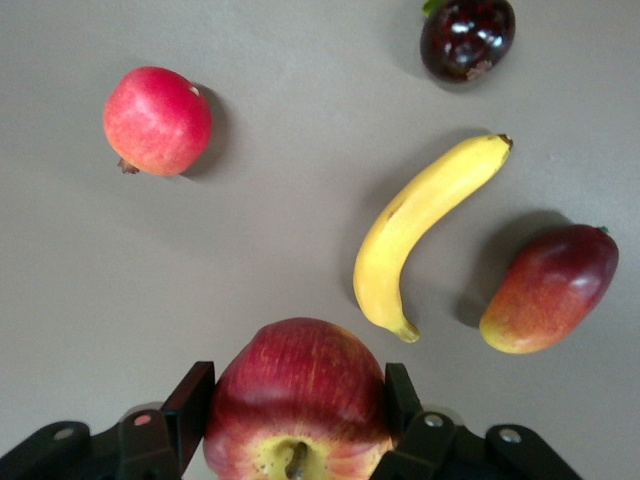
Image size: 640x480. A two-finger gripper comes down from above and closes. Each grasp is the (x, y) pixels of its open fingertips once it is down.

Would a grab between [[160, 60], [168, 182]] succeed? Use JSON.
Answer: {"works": true}

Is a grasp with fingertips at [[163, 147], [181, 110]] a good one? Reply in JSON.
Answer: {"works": false, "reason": "too_narrow"}

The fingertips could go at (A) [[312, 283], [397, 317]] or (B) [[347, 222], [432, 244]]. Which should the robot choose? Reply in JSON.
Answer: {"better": "B", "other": "finger_hits_object"}

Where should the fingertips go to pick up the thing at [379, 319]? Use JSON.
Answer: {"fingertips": [[360, 215], [430, 239]]}

